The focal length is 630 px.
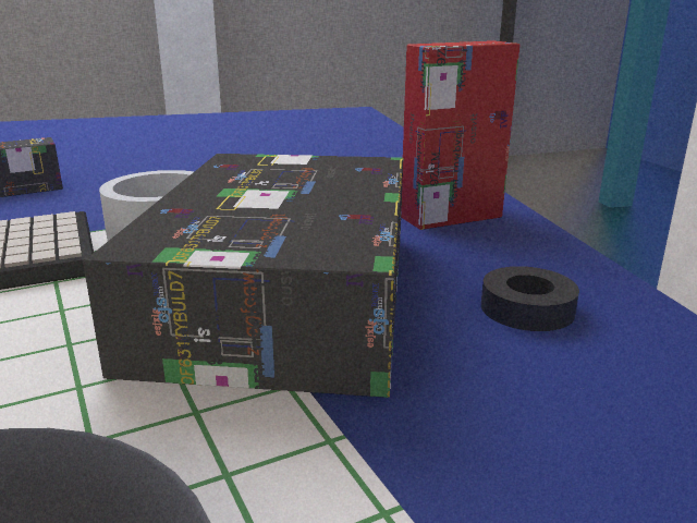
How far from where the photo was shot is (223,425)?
12.59 inches

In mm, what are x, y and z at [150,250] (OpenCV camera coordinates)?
(-108, -6, 342)

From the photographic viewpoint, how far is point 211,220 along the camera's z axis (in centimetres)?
38.6

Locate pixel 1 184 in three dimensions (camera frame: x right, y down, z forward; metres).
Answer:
(-0.380, -0.084, 0.683)

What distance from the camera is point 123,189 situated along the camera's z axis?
1.857ft

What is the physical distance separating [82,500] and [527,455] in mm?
201

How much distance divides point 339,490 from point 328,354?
7.7cm

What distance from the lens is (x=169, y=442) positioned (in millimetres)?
307

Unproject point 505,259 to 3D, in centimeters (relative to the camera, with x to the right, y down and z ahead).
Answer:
(13.0, -0.1, 52.8)

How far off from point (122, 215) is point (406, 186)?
25.9cm

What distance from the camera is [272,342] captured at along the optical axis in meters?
0.336

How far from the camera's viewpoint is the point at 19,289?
1.528ft

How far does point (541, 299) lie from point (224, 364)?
0.690ft

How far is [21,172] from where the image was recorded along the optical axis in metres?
0.688

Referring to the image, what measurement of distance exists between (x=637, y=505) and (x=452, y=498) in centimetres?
7.9

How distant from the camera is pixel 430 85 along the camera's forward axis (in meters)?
0.543

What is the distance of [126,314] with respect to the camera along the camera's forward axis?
338mm

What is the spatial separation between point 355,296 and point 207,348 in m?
0.088
